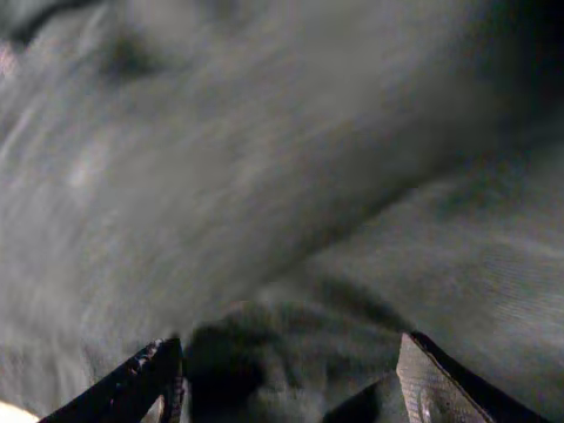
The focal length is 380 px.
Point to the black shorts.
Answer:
(282, 176)

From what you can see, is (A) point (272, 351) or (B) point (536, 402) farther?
(A) point (272, 351)

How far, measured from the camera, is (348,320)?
0.12m

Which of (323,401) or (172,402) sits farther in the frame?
(323,401)

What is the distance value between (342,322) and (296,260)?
24mm

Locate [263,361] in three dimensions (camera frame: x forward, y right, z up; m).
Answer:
(0.133, -0.006, -0.052)

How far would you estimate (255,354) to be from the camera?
13.4cm

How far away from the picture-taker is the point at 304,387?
125mm

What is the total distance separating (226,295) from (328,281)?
0.04 metres

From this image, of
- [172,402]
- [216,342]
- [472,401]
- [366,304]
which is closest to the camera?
[472,401]

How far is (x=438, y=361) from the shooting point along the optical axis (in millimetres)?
73

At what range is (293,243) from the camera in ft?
0.40

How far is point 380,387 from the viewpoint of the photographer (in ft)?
0.36

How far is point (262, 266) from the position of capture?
128 millimetres

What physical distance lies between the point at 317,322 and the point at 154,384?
2.28 inches

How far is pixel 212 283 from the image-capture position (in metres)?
0.14

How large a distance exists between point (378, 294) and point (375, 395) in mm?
31

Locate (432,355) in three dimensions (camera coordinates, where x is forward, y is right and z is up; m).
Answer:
(0.076, 0.031, -0.030)
